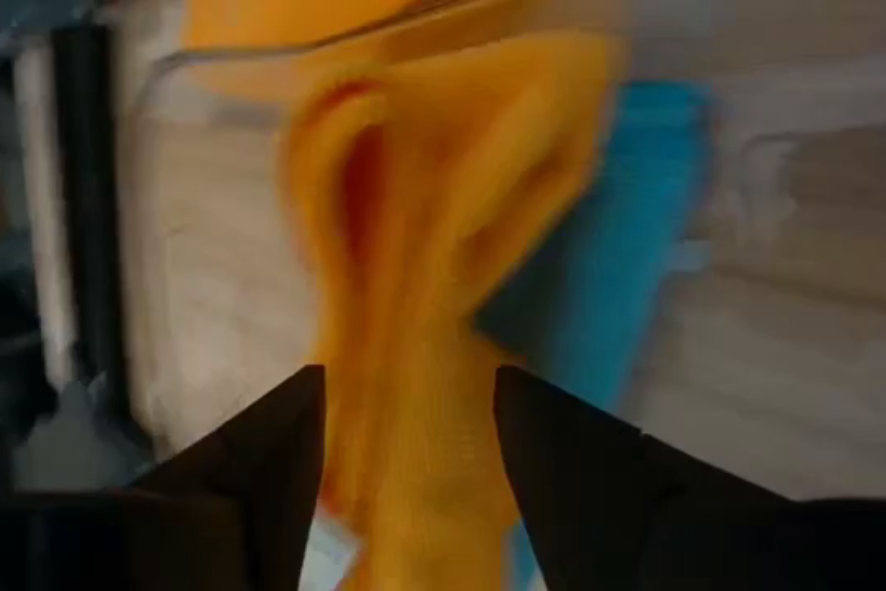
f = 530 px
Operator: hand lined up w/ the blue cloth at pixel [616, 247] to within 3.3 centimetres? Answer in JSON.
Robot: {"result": false}
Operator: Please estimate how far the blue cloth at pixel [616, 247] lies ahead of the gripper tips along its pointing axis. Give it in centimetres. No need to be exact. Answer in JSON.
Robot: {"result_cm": 5}
